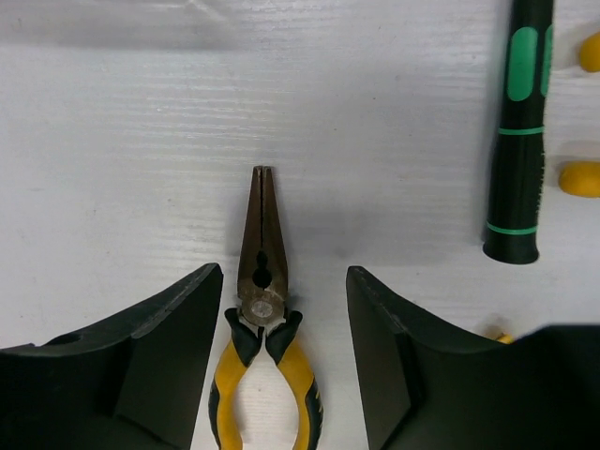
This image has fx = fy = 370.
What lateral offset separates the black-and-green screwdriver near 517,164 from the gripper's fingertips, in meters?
0.079 m right
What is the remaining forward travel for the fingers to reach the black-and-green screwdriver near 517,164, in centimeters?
1.2 cm
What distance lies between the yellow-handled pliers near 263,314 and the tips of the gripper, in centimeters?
2.0 cm
